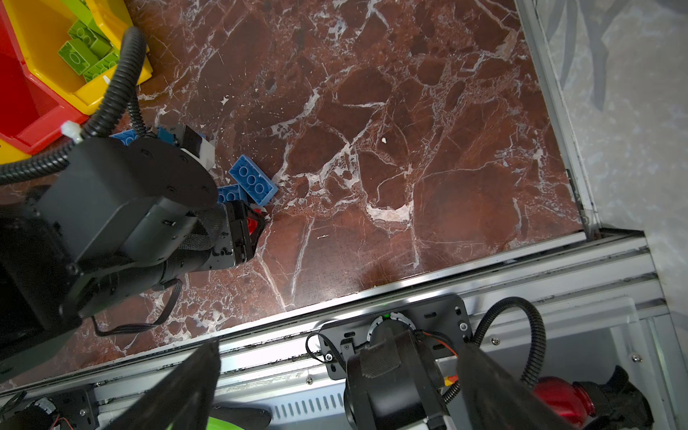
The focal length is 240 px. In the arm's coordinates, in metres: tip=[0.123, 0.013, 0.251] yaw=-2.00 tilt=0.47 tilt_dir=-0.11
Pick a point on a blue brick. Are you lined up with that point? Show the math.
Blue brick: pixel (254, 181)
Going straight down, the gripper lands at: (360, 250)
Error right in the picture ≈ -0.149 m
Error up in the picture ≈ 0.091 m
Picture right, in the arm's axes = (cos(yaw), sin(yaw)) = (cos(-2.00), sin(-2.00)) = (-0.416, -0.909)
Picture up, in the arm's axes = (-sin(yaw), cos(yaw)) = (0.909, -0.416)
Move = error right · picture right + error up · picture up = -0.149 · (-0.416, -0.909) + 0.091 · (0.909, -0.416) = (0.145, 0.098) m
Goal = tip + move = (0.123, 0.013) + (0.145, 0.098) = (0.268, 0.111) m
Distance to move = √(0.145² + 0.098²) = 0.175 m
Lined up (within 0.02 m)? 0.175 ≥ 0.02, so no
